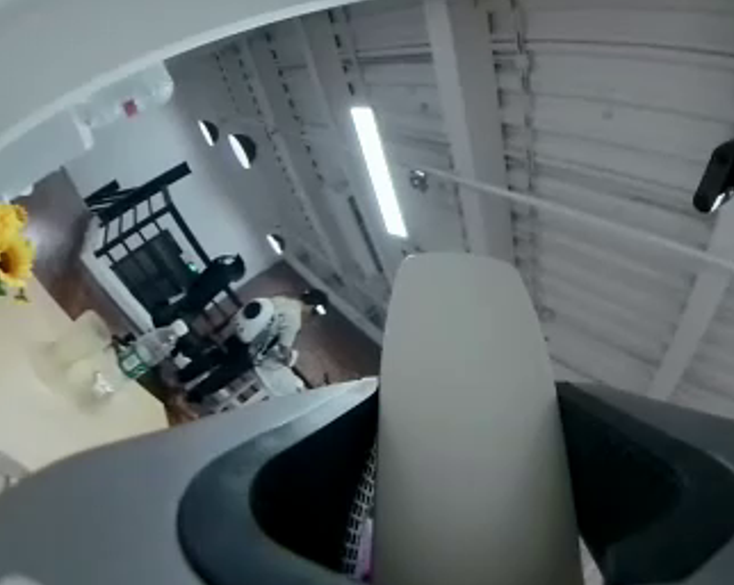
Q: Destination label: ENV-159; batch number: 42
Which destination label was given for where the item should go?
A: ENV-159
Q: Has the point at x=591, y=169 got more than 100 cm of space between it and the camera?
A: Yes.
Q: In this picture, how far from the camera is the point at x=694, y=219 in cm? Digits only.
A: 135
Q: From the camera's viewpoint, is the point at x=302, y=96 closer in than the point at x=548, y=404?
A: No.
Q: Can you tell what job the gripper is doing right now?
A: Not clear from this view
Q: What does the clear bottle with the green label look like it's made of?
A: Clear plastic
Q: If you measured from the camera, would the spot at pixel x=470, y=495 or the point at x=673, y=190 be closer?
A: spot at pixel x=470, y=495
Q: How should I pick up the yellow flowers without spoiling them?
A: Gently, by the stems, not the petals
